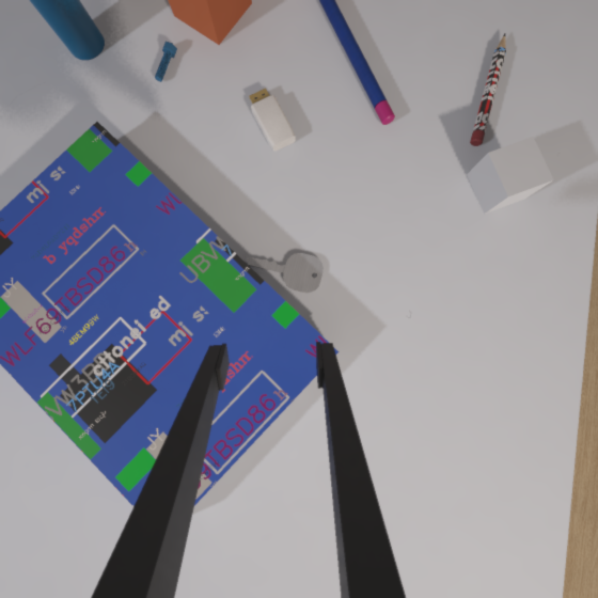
**How distant is the cylinder at (72, 27) from the bolt at (166, 60)?**
6.3 cm

**Is the point at (312, 103) more than 60 cm from where the picture was taken?**
no

**depth from camera for the key at (295, 271)**
27.0 cm

**Is the point at (32, 312) in excess of 10 cm from the lens?**
yes

